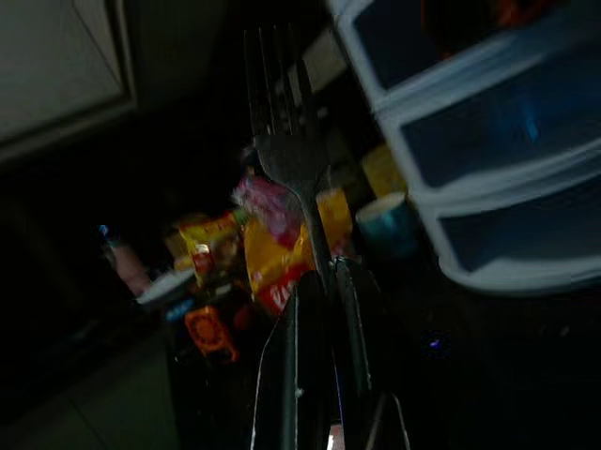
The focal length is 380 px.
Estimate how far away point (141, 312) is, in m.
1.103
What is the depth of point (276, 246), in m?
0.521
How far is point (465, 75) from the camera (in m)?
0.331
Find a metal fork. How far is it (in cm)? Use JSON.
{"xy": [293, 158], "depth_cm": 12.5}
